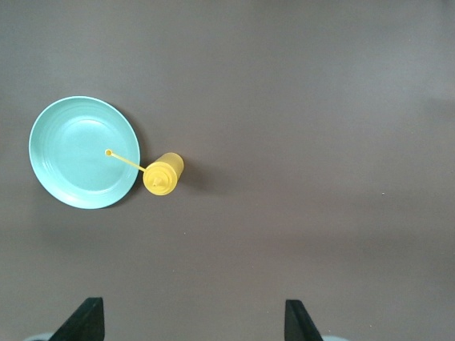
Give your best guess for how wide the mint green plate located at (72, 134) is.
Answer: roughly 0.195 m
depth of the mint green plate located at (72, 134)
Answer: roughly 0.554 m
